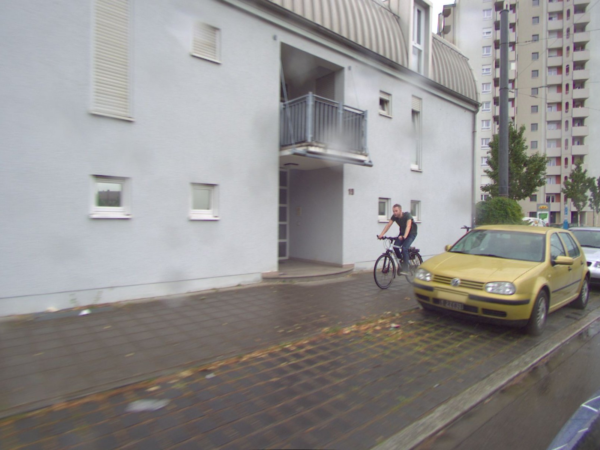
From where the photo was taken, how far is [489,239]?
705 centimetres

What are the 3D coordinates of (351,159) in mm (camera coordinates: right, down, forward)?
(1198, -1444, 8610)

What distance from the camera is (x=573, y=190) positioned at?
28.5 metres

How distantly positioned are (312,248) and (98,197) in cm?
591

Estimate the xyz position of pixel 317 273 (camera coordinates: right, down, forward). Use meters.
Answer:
(0.40, 1.05, 8.36)

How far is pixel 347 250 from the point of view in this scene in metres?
9.66

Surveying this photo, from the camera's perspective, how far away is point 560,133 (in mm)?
55582

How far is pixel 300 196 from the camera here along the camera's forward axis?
10898 millimetres

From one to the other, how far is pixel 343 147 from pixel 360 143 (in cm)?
182

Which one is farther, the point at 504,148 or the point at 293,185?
the point at 504,148

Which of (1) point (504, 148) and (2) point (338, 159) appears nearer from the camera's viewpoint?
(2) point (338, 159)

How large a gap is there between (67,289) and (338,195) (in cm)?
636

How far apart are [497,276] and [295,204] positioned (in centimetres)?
685

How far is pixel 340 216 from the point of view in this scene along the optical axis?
9.68 m

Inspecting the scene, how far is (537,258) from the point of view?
552 cm

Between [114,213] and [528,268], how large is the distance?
20.5 feet

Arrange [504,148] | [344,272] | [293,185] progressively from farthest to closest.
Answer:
[504,148] > [293,185] > [344,272]

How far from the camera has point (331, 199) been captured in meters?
9.93

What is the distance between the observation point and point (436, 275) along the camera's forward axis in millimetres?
5511

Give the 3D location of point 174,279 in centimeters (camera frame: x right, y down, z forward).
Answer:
(-224, 93, 665)

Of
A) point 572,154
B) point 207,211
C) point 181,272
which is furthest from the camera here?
point 572,154

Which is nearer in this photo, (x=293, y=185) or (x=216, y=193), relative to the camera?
(x=216, y=193)

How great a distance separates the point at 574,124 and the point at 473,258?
206ft
